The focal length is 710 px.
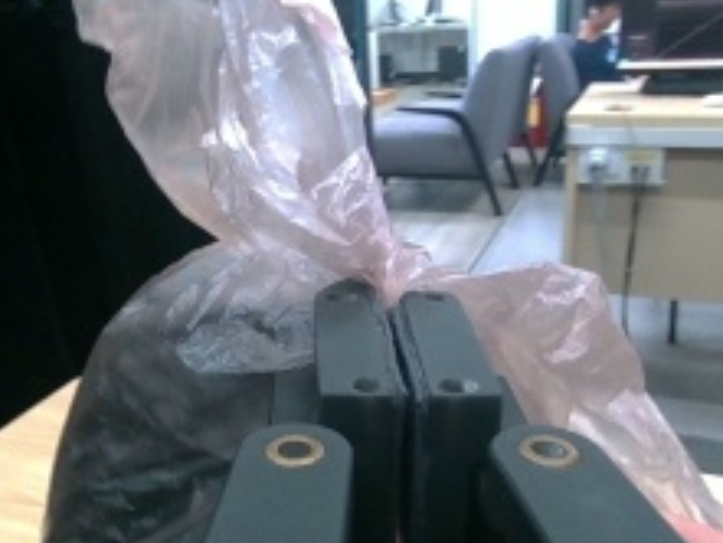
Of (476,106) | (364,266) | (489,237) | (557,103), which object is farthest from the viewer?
(557,103)

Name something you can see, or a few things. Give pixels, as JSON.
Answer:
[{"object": "bag", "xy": [188, 358]}]

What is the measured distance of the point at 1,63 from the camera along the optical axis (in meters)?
1.38

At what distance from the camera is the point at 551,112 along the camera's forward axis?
3854 mm

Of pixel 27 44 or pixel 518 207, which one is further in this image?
pixel 518 207

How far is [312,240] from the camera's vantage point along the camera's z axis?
0.12 m

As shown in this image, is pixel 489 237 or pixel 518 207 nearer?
pixel 489 237

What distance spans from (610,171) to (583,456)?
157.4 cm

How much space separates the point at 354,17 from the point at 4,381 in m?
1.21

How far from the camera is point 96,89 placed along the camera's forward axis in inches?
56.94

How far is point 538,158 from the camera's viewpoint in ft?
13.15

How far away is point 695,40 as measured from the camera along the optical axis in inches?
68.79

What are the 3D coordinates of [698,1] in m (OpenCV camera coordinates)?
(0.787, -0.631, 1.723)

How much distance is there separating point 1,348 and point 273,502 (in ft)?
5.23

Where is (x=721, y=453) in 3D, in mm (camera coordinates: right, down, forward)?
(795, 404, 1603)

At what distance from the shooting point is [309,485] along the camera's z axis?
64 millimetres

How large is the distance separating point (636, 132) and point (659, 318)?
3.049 ft

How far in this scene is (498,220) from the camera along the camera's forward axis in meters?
3.23
